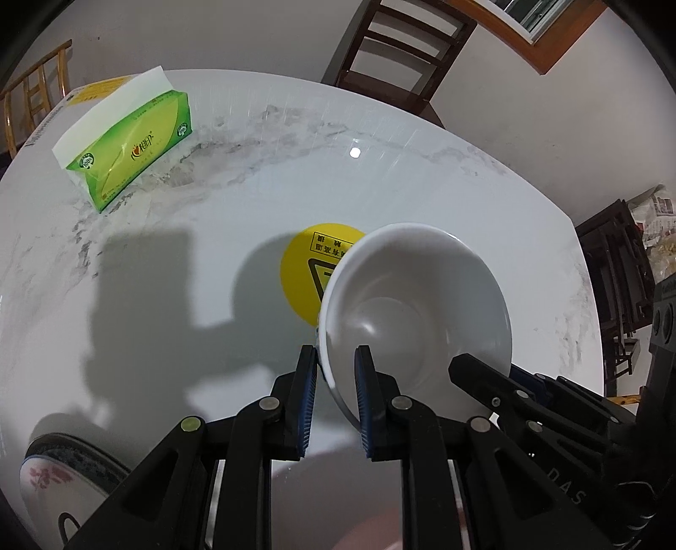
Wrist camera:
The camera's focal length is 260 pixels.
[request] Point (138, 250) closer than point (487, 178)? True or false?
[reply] True.
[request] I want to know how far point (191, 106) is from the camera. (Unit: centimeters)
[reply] Somewhere near 22 centimetres.
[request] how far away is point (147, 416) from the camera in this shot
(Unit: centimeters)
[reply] 12 centimetres from the camera.
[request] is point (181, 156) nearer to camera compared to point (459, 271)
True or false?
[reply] False.
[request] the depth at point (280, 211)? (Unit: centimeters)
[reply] About 20 centimetres.
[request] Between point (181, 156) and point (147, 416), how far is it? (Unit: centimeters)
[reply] About 22 centimetres.
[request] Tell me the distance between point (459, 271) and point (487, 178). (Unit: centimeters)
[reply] ~31 centimetres
